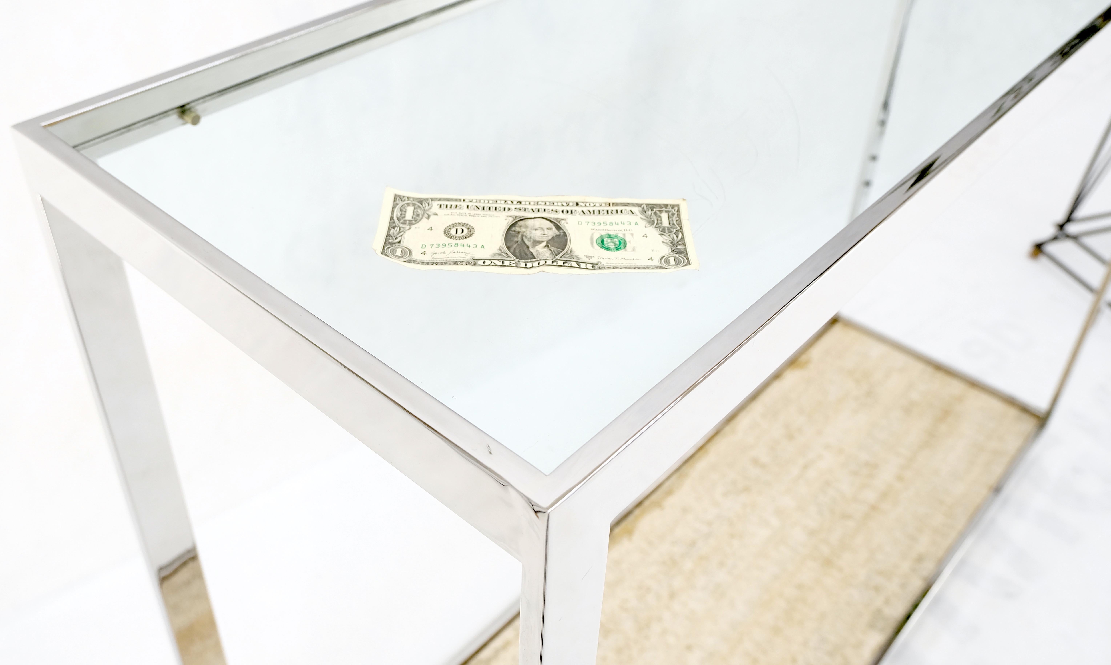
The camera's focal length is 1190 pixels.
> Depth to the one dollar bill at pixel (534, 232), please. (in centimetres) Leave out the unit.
58.6
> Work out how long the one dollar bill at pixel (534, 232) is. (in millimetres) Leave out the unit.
154
